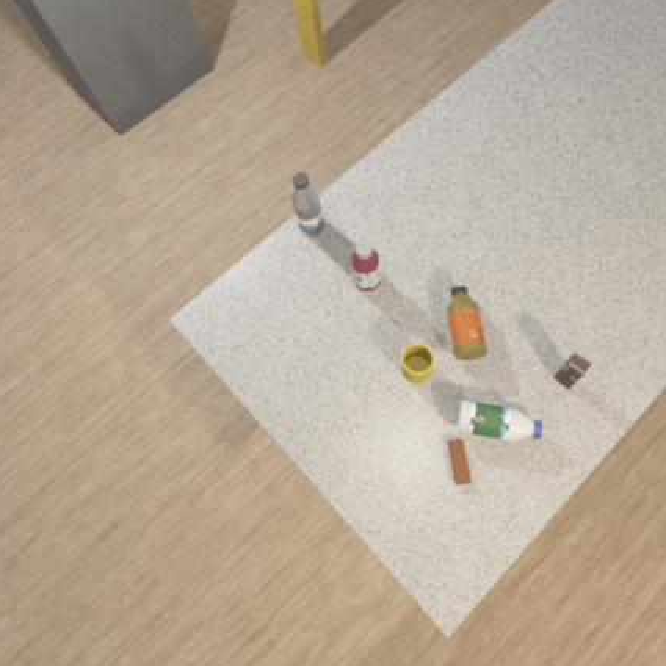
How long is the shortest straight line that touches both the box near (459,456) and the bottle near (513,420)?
10 mm

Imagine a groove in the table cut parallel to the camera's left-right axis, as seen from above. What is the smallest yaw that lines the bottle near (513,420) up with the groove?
12 deg

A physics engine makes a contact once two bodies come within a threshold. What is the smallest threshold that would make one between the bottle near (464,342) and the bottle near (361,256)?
137 mm

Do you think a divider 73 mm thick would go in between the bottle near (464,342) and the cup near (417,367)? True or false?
false

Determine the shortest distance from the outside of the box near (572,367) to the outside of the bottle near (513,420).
85 mm

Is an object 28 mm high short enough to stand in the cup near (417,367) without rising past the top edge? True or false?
true

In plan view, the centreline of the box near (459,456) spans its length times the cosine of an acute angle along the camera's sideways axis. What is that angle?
84 deg

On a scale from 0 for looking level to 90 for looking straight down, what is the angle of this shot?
68 deg

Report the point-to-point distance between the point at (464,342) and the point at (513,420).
152 mm

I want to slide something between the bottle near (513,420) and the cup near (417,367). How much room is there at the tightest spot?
70 mm

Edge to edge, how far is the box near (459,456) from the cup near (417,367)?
110 mm

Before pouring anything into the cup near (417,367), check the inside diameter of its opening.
49 mm

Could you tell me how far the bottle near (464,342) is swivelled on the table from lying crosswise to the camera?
86 deg

